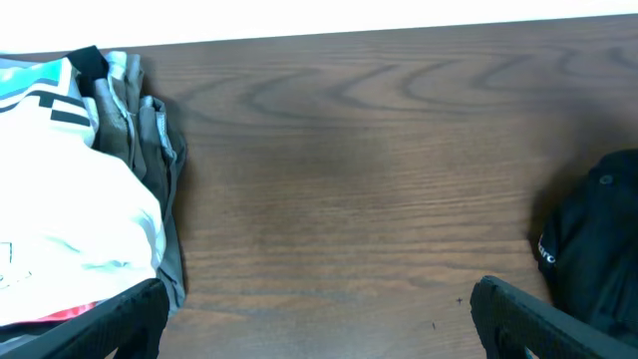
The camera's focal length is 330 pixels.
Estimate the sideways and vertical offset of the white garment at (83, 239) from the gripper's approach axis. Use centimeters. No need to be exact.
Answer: 17 centimeters to the left, 6 centimeters down
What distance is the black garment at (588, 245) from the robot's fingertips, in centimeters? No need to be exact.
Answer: 36 centimeters
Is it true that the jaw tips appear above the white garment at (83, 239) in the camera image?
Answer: no
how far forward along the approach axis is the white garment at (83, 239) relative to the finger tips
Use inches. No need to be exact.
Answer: 4 inches
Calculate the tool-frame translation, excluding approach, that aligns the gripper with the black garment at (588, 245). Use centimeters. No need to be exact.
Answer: 27 centimeters to the right, 13 centimeters down
